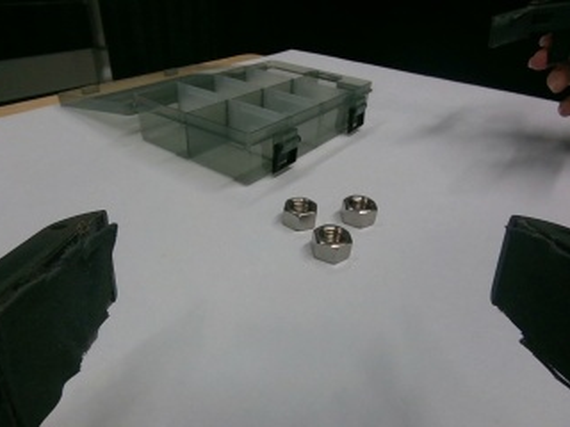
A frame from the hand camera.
- Where in the image do you see the open grey compartment box, and how far from the camera (in inches)? Not visible? Then just say 'none'.
- (246, 114), 12.5 in
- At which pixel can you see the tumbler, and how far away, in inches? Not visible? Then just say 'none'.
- none
